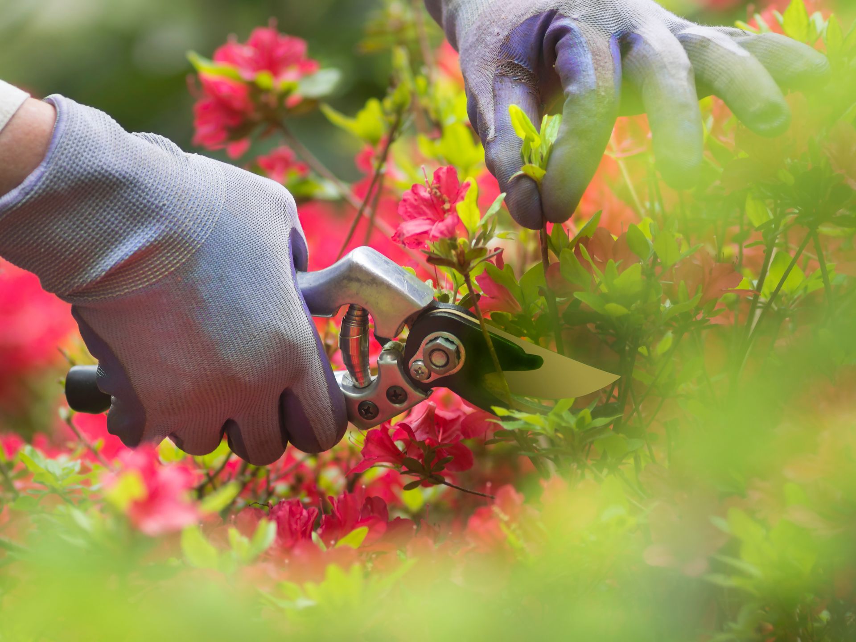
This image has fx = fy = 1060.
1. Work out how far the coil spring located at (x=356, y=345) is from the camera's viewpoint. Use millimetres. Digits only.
377
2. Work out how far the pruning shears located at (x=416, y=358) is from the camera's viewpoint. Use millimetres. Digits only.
363
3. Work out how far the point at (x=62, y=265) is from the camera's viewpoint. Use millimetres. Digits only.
352
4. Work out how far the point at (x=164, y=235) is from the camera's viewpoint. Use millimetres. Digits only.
353
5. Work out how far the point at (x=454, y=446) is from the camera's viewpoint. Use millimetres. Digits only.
362
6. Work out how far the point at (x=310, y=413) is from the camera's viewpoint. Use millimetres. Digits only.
380
